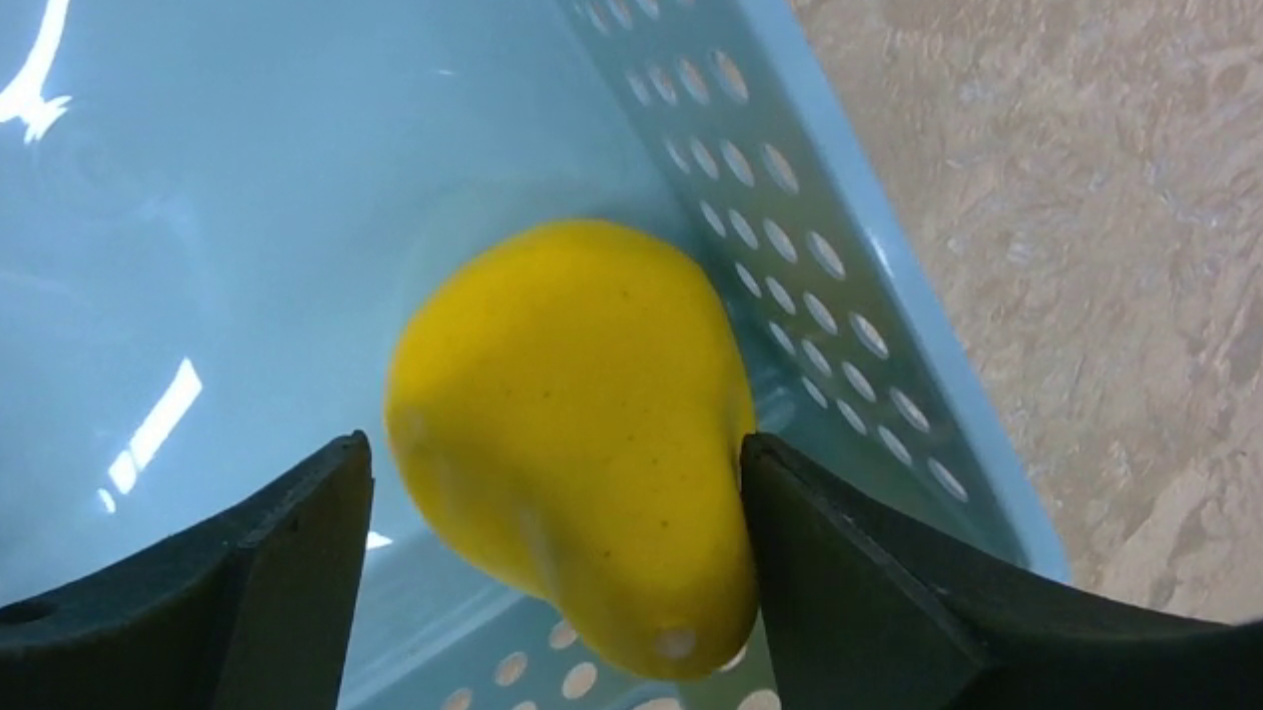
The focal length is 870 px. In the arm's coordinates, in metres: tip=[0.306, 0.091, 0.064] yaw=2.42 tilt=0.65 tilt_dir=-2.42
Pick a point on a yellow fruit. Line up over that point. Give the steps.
Yellow fruit: at (572, 419)
Spot straight below the gripper: (556, 475)
Offset right in the image ≈ 0.001 m
Offset up in the image ≈ 0.014 m
Image right, in the arm's axes = (cos(yaw), sin(yaw)) = (cos(2.42), sin(2.42)) = (-0.751, 0.661)
Image up, in the arm's axes = (-sin(yaw), cos(yaw)) = (-0.661, -0.751)
Move = offset right * image right + offset up * image up = 0.001 * (-0.751, 0.661) + 0.014 * (-0.661, -0.751) = (-0.010, -0.010) m
New position = tip + move = (0.306, 0.091) + (-0.010, -0.010) = (0.296, 0.081) m
Length of the move = sqrt((-0.010)^2 + (-0.010)^2) = 0.014 m
Already lined up (within 0.02 m)? 0.014 < 0.02, so yes
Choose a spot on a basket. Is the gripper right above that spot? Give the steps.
Basket: at (384, 45)
Spot straight below the gripper: (556, 475)
Offset right in the image ≈ -0.031 m
Offset up in the image ≈ 0.076 m
Image right, in the arm's axes = (cos(yaw), sin(yaw)) = (cos(2.42), sin(2.42)) = (-0.751, 0.661)
Image up, in the arm's axes = (-sin(yaw), cos(yaw)) = (-0.661, -0.751)
Move = offset right * image right + offset up * image up = -0.031 * (-0.751, 0.661) + 0.076 * (-0.661, -0.751) = (-0.027, -0.078) m
New position = tip + move = (0.306, 0.091) + (-0.027, -0.078) = (0.279, 0.013) m
Length of the move = sqrt((-0.027)^2 + (-0.078)^2) = 0.083 m
Lined up (within 0.02 m)? 0.083 >= 0.02, so no
